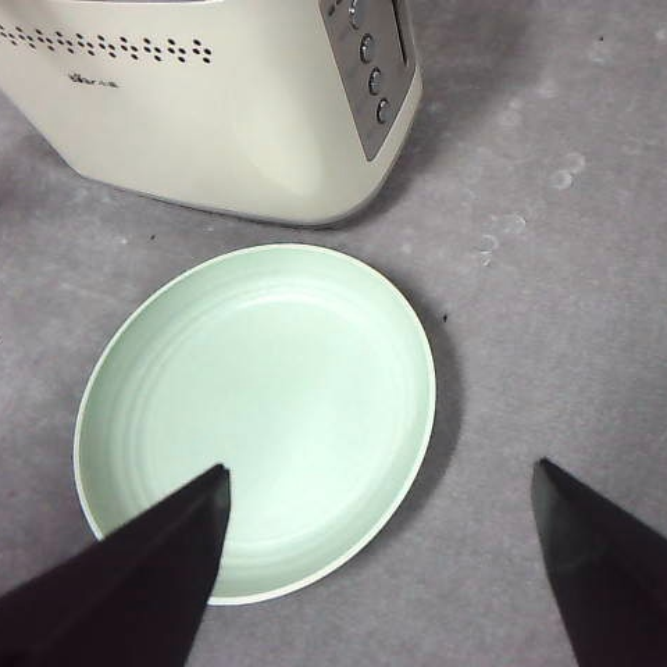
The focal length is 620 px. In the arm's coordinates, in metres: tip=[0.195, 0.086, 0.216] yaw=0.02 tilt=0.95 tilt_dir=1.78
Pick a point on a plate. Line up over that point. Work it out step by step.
Plate: at (278, 364)
Where the gripper would land: (486, 619)
Gap right in the image ≈ -0.108 m
Gap up in the image ≈ 0.136 m
Image right, in the arm's axes = (cos(yaw), sin(yaw)) = (cos(0.02), sin(0.02)) = (1.000, 0.020)
Image up, in the arm's axes = (-sin(yaw), cos(yaw)) = (-0.020, 1.000)
Move = gap right × image right + gap up × image up = -0.108 × (1.000, 0.020) + 0.136 × (-0.020, 1.000) = (-0.111, 0.134) m
Target = tip + move = (0.195, 0.086) + (-0.111, 0.134) = (0.084, 0.220) m
Length of the move = √((-0.111)² + 0.134²) = 0.174 m
Already lined up (within 0.02 m)? 0.174 ≥ 0.02, so no
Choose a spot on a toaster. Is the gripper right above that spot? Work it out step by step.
Toaster: at (263, 110)
Where the gripper would land: (486, 619)
Gap right in the image ≈ -0.081 m
Gap up in the image ≈ 0.216 m
Image right, in the arm's axes = (cos(yaw), sin(yaw)) = (cos(0.02), sin(0.02)) = (1.000, 0.020)
Image up, in the arm's axes = (-sin(yaw), cos(yaw)) = (-0.020, 1.000)
Move = gap right × image right + gap up × image up = -0.081 × (1.000, 0.020) + 0.216 × (-0.020, 1.000) = (-0.085, 0.214) m
Target = tip + move = (0.195, 0.086) + (-0.085, 0.214) = (0.110, 0.300) m
Length of the move = √((-0.085)² + 0.214²) = 0.230 m
Lined up (within 0.02 m)? 0.230 ≥ 0.02, so no
